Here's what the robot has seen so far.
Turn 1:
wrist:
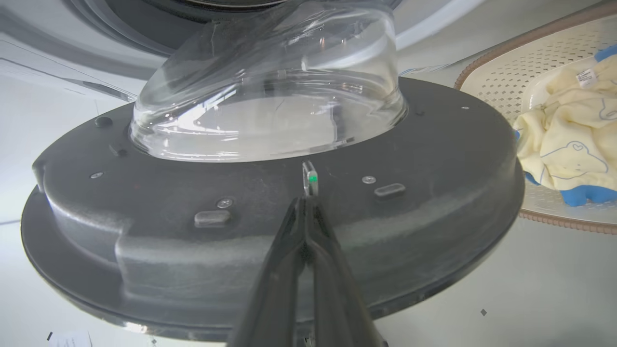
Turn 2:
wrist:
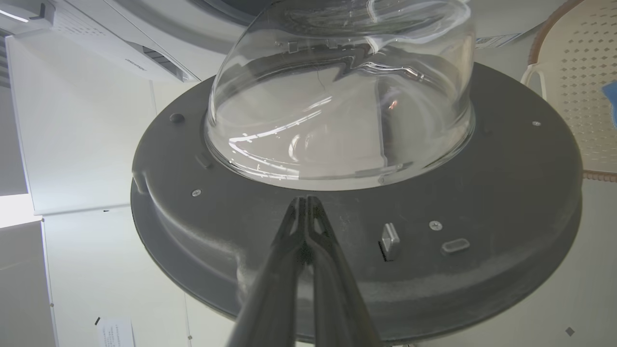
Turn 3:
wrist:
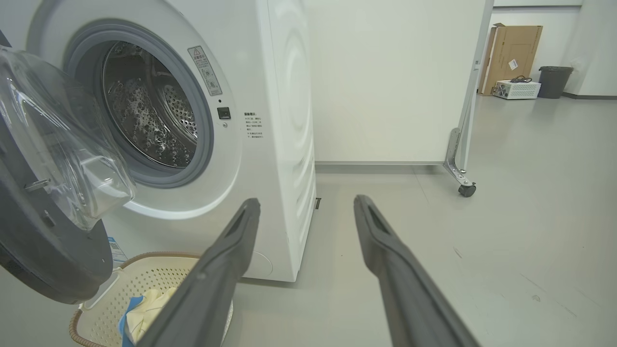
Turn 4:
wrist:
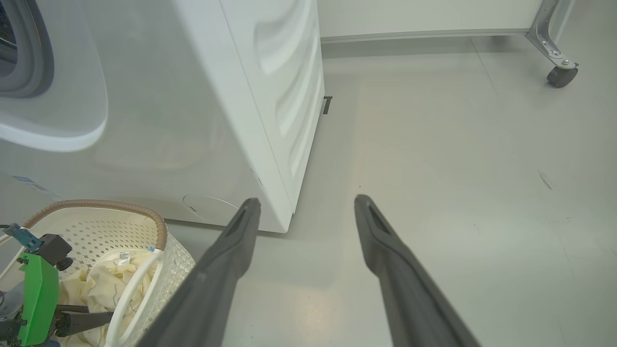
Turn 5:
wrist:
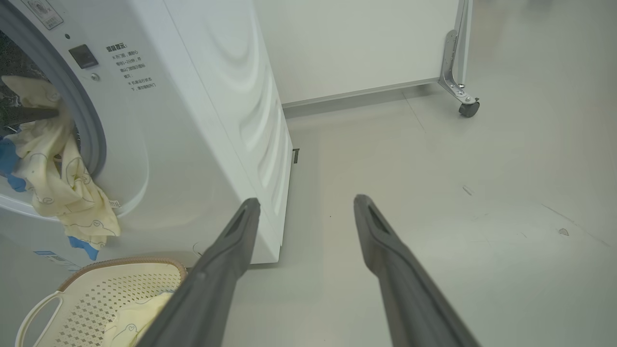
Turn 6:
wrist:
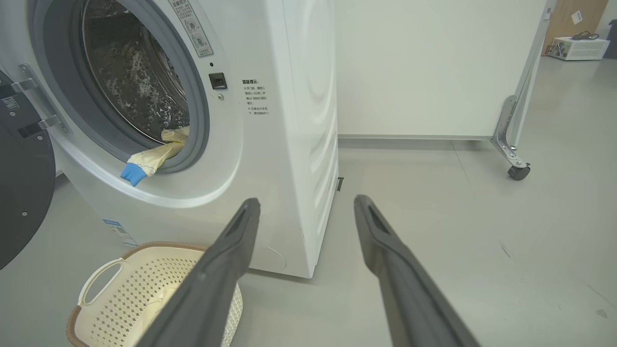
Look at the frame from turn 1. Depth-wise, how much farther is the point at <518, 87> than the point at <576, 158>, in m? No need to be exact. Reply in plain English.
Around 0.10m deeper.
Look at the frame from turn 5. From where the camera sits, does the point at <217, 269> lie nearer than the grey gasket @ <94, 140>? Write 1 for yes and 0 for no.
1
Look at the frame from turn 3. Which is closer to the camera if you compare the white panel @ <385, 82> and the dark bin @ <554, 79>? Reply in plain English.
That's the white panel.
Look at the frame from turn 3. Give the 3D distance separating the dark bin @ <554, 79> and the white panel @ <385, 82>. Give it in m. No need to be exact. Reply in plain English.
My estimate is 2.62m.
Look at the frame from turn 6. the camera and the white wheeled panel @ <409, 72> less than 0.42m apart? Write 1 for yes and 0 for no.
0
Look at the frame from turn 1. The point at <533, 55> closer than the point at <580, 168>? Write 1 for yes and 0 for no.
0
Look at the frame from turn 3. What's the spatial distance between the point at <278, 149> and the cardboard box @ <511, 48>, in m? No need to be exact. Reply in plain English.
roughly 2.99m
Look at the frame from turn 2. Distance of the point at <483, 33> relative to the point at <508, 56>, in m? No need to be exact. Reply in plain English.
roughly 0.17m
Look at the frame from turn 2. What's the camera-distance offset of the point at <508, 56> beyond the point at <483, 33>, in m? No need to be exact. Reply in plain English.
By about 0.11m.
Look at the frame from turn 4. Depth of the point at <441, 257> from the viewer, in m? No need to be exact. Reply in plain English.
The camera is 0.38m from the point at <441, 257>.
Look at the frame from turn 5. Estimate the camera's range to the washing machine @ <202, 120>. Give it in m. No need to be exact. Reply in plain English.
Roughly 0.28m from the viewpoint.
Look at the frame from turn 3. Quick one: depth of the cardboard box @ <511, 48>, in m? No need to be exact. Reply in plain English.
Somewhere near 2.28m.
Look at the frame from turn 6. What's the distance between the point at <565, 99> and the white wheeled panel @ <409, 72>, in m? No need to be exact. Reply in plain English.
1.16m or so.
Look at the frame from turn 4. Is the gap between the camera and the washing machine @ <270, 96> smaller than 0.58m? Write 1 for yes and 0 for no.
1
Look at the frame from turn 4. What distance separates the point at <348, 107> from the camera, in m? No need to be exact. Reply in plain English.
Somewhere near 0.64m.
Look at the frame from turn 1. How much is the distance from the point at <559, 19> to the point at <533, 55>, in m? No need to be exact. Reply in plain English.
Somewhere around 0.05m.
